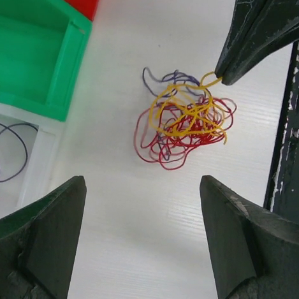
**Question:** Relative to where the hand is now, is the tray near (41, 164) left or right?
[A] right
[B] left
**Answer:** [B]

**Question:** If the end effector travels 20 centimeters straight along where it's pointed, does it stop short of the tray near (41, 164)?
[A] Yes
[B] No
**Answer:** [B]

